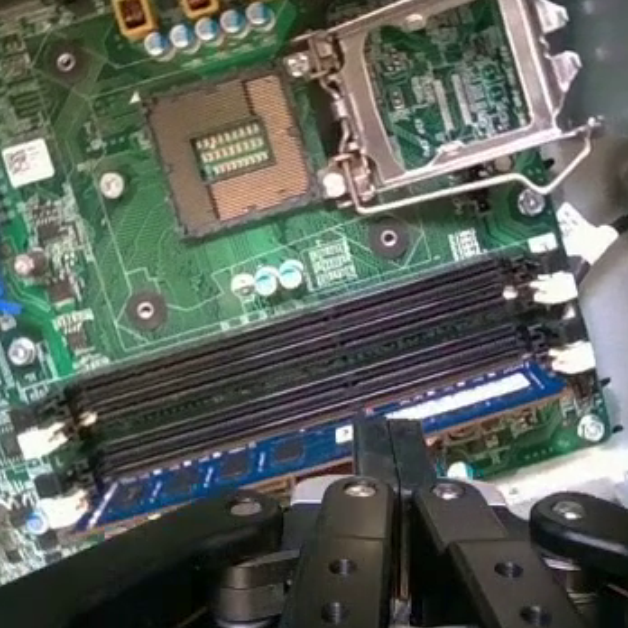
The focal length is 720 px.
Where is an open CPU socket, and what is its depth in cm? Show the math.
Location: (231, 154)
Opposite edges: (211, 84), (252, 217)
Size in pixels = sqrt((252 - 211)**2 + (217 - 84)**2) = 139 px
True size ~ 4.0 cm
Distance = focal length * true size / size in pixels = 720 * 4.0 / 139 = 20.7 cm
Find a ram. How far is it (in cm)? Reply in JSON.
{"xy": [300, 457], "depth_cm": 19.0}
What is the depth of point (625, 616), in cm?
9.8
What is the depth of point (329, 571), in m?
0.089
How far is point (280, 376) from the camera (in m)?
0.210
